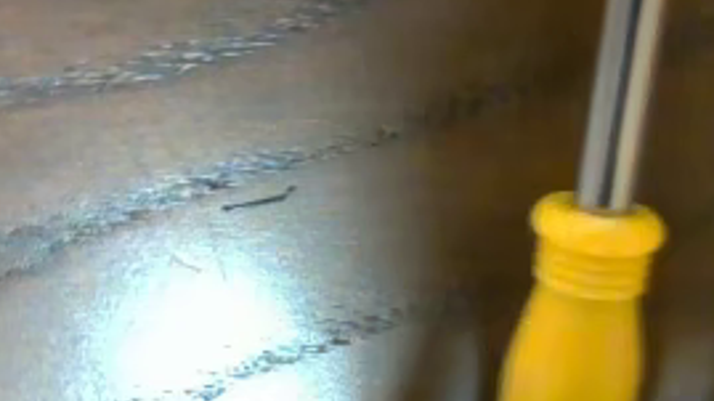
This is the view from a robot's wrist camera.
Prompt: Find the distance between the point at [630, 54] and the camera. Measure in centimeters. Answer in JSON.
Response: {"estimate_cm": 7.1}

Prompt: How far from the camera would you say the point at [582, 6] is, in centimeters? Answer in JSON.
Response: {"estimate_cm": 7.0}

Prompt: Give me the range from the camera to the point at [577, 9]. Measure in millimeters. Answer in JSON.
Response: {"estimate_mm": 71}

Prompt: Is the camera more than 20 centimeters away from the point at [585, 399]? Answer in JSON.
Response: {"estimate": false}

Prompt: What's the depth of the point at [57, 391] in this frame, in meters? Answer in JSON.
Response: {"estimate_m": 0.092}

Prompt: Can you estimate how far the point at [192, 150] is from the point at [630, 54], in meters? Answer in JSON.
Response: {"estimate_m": 0.039}

